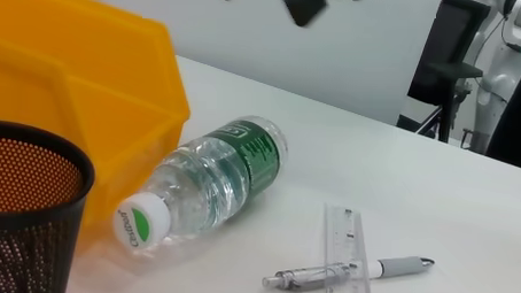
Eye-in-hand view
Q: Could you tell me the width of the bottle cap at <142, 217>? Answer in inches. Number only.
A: 1.3
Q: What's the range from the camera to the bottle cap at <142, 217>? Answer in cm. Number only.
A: 41.2
